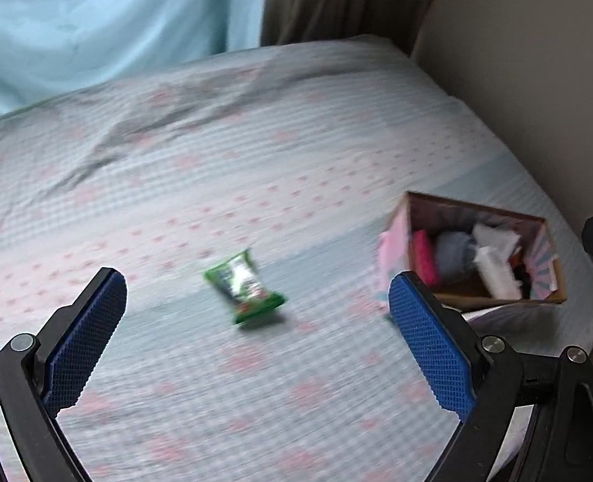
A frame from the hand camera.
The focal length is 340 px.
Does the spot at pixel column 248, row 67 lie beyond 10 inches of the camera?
Yes.
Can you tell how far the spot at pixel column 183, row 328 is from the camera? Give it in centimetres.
43.5 centimetres.
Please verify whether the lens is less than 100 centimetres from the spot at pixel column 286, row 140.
Yes.
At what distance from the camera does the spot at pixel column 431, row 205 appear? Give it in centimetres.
50.1 centimetres.
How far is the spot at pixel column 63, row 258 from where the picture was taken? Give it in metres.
0.440 metres.
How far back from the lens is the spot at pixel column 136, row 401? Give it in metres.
0.369 metres.
